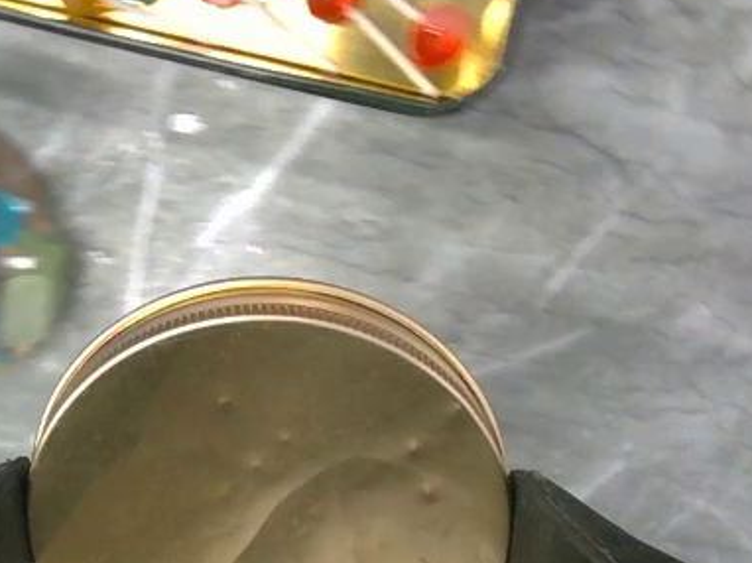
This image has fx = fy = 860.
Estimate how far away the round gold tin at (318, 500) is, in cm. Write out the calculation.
Real size ≈ 7.8 cm
Edge pixels: (30, 500), (506, 500)
Apparent size = 506 - 30 = 476 px
Distance from the camera = focal length × real size / apparent size = 860 × 7.8 / 476 = 14.1 cm
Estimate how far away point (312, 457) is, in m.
0.136
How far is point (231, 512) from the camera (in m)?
0.140
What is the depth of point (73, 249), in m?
0.248
